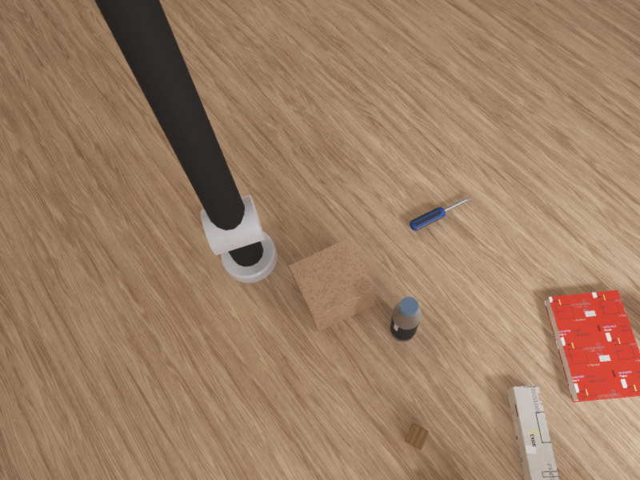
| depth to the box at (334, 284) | 89.5 centimetres |
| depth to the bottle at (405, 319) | 82.9 centimetres |
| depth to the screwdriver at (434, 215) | 101.8 centimetres |
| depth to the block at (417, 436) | 83.8 centimetres |
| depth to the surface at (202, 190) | 77.0 centimetres |
